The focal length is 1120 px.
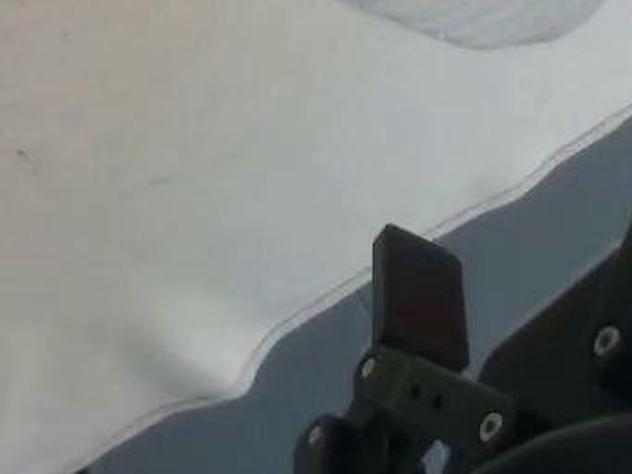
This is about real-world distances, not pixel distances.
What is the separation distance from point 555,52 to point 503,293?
2.114 ft

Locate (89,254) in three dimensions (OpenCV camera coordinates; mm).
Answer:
(-89, 7, 457)

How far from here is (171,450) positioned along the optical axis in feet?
4.175

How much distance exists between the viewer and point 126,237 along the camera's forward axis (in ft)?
1.508

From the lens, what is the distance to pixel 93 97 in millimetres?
360

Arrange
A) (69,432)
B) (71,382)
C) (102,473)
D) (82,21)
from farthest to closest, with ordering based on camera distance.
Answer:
(102,473)
(69,432)
(71,382)
(82,21)

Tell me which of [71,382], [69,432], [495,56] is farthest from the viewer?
[69,432]

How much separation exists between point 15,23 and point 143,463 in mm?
1031

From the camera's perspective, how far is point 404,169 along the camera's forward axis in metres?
0.545

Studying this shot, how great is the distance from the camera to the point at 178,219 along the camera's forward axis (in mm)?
470

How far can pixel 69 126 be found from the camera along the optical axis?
369 millimetres

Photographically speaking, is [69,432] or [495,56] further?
[69,432]

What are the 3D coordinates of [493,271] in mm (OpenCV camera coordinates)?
(181, 35, 1140)

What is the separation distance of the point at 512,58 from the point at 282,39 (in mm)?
145

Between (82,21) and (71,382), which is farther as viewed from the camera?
(71,382)

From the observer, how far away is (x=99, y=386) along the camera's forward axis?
1.986 ft

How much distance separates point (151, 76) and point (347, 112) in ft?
0.365

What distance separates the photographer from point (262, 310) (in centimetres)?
62.6

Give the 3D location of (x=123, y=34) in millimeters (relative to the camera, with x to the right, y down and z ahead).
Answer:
(-55, -59, 338)

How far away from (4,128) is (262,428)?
912 millimetres

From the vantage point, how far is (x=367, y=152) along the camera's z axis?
504 millimetres

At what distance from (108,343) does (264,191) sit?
0.126 m
